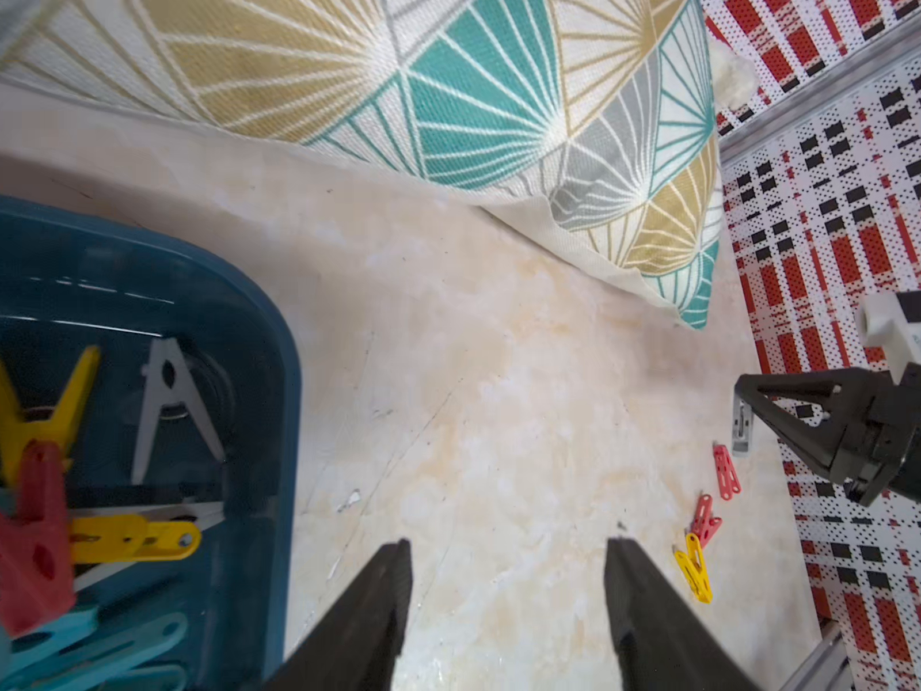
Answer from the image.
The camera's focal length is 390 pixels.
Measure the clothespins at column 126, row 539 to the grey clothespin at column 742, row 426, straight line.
The distance is about 0.37 m.
